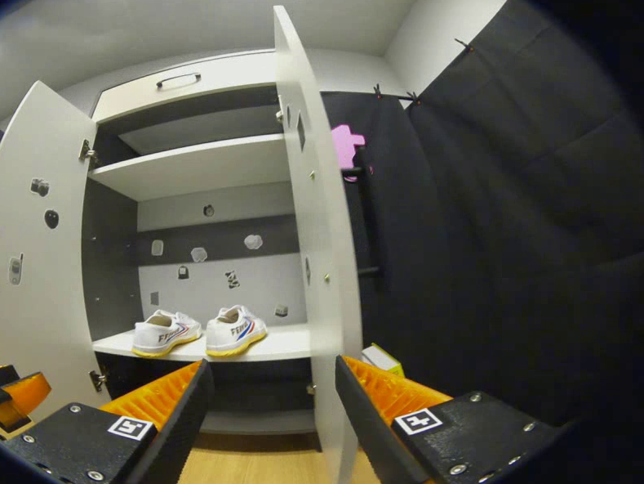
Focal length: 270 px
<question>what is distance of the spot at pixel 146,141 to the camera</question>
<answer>about 0.600 meters</answer>
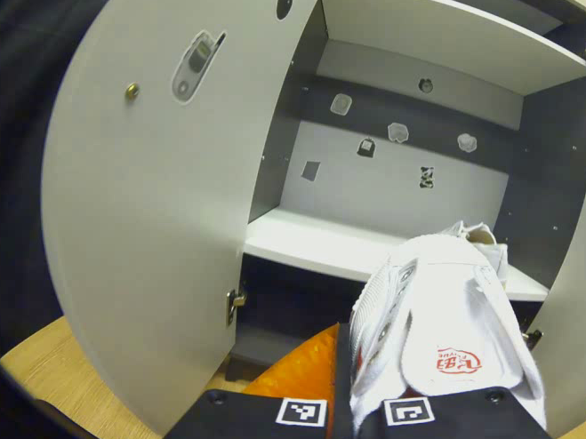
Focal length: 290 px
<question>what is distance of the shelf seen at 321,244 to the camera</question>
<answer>about 0.434 meters</answer>
